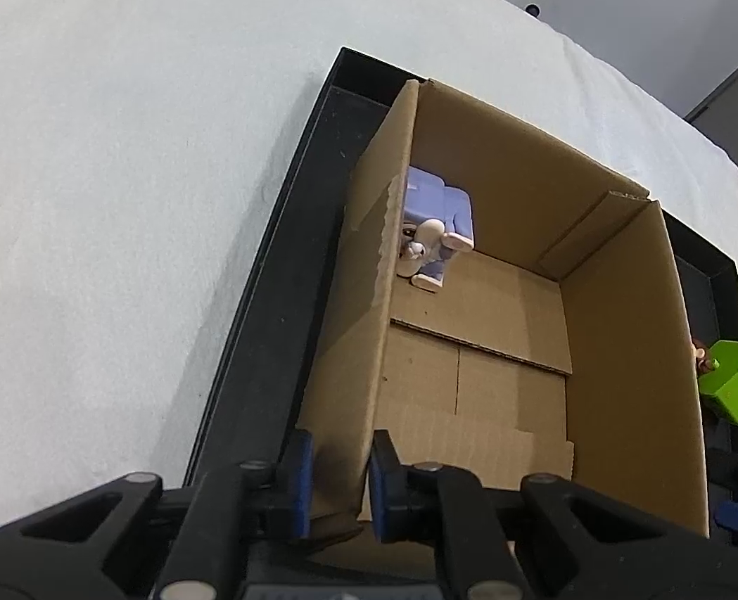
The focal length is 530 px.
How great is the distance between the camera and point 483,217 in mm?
288

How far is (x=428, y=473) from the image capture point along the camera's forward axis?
0.343 ft

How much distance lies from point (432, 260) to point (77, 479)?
0.197 metres

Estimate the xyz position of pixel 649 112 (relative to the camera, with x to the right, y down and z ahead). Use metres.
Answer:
(0.336, -0.224, 0.535)

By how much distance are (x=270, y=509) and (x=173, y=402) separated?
5.57 inches

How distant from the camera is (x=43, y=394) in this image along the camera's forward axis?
196 millimetres

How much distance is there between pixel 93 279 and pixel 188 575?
206 millimetres

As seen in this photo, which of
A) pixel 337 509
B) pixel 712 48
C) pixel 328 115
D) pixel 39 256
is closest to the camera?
pixel 337 509

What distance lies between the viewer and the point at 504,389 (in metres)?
0.274

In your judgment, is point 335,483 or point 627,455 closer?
point 335,483

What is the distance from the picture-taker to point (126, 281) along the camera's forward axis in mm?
234

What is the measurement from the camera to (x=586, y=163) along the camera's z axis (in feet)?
0.817

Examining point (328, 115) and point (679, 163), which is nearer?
point (328, 115)

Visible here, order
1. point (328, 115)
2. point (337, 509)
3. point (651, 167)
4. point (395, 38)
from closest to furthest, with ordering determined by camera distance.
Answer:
point (337, 509)
point (328, 115)
point (395, 38)
point (651, 167)

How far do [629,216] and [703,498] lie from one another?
159 millimetres

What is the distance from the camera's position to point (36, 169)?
0.794 feet

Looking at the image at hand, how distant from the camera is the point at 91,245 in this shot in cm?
23.5

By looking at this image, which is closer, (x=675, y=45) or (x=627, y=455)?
(x=627, y=455)

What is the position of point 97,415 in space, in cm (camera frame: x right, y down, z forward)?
(-11.7, 4.9, 20.2)

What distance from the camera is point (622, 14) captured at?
123.4cm

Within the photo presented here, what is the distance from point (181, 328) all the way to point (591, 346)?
21.9 cm

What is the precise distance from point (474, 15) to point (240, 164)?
33.7cm

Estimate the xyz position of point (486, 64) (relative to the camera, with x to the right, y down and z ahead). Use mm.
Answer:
(109, -216, 440)
